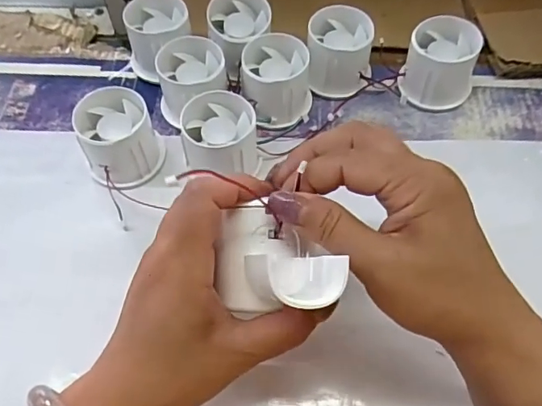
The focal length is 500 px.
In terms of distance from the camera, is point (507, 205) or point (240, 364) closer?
point (240, 364)

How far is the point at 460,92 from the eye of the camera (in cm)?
40.0

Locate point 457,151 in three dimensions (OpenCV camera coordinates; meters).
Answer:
(0.143, -0.039, 0.384)

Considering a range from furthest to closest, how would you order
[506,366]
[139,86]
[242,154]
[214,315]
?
[139,86], [242,154], [214,315], [506,366]

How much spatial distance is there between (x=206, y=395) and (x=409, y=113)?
0.894 ft

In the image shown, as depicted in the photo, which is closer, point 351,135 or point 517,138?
point 351,135

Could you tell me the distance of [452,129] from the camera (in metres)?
0.396

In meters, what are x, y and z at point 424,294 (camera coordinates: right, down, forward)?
(0.064, 0.038, 0.210)

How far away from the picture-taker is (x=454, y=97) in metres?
0.396

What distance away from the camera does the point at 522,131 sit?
0.391 metres

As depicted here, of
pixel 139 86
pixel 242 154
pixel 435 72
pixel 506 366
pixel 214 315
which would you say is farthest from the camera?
pixel 139 86

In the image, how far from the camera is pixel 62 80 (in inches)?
16.84

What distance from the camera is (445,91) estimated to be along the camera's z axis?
389mm

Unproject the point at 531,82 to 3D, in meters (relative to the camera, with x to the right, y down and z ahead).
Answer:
(0.218, -0.101, 0.420)

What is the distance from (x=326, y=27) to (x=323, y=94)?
0.053 m

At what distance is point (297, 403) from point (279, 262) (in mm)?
99

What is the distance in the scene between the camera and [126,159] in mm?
349

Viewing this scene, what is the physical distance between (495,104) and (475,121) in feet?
0.084

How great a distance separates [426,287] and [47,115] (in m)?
0.333

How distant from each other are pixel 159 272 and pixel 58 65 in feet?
0.922

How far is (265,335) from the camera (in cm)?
24.6

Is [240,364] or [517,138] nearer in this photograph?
[240,364]

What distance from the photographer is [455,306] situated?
0.209m
